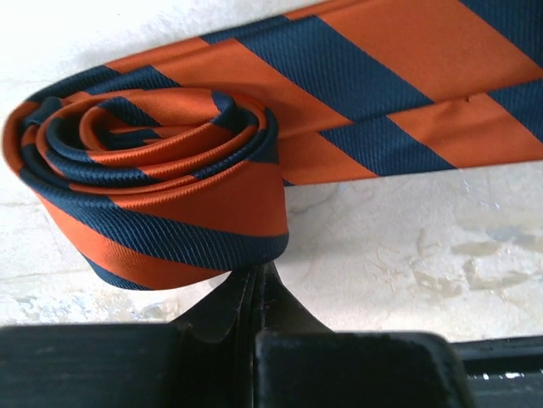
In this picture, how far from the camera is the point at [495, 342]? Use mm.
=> 176 mm
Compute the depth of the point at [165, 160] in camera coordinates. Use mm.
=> 88 mm
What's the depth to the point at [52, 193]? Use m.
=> 0.085 m
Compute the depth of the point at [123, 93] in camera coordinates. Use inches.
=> 4.2 in
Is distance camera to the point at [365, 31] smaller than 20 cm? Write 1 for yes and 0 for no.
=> 1
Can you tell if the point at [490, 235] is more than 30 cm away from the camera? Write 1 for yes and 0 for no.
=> 0
